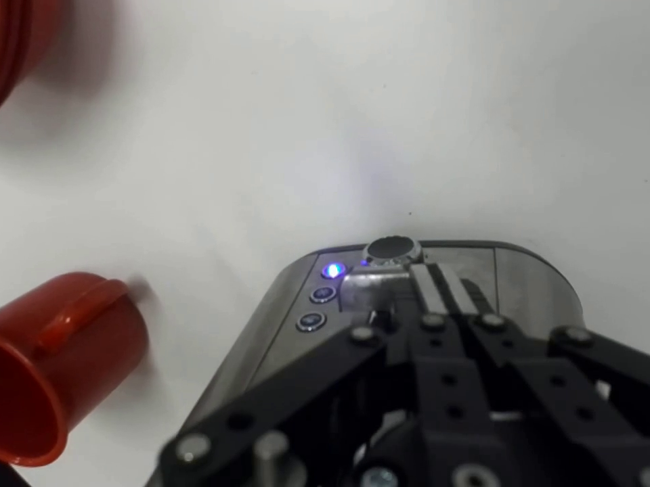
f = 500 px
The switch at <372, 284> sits 18 cm from the camera.
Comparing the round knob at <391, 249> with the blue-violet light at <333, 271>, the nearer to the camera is the round knob.
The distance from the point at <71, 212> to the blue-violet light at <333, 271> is 19 cm.
